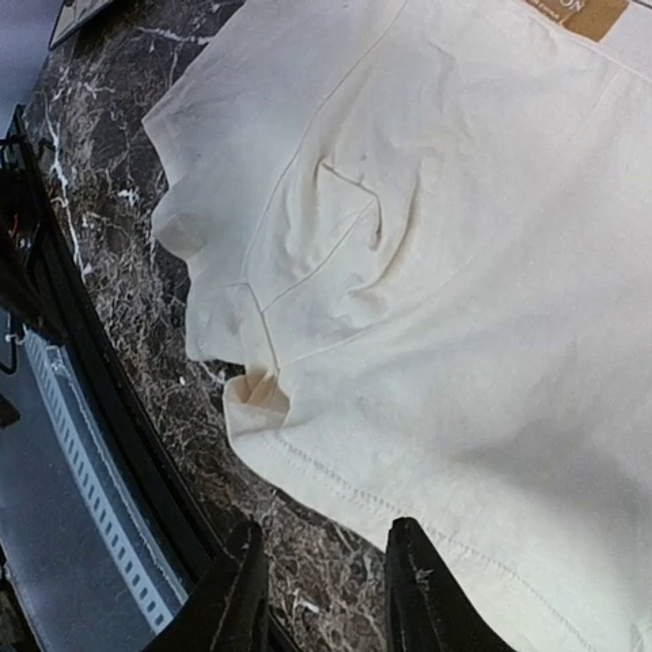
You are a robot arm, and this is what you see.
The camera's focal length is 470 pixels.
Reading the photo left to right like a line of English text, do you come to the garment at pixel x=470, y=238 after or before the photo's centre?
After
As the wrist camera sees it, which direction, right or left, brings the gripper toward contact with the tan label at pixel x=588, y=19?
Right
